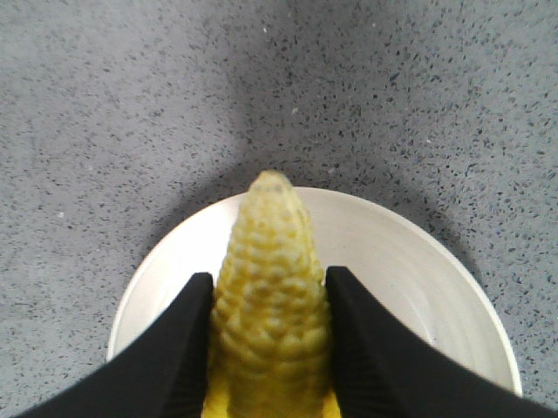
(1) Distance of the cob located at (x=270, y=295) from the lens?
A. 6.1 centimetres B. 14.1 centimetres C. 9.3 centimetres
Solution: C. 9.3 centimetres
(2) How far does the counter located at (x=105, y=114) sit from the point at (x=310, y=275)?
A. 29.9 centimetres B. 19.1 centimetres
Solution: B. 19.1 centimetres
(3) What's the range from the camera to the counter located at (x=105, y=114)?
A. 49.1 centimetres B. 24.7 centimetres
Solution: B. 24.7 centimetres
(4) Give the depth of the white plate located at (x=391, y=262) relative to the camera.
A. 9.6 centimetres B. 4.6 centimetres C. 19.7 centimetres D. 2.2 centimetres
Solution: C. 19.7 centimetres
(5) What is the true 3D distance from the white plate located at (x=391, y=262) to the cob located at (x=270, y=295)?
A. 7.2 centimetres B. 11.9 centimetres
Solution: B. 11.9 centimetres
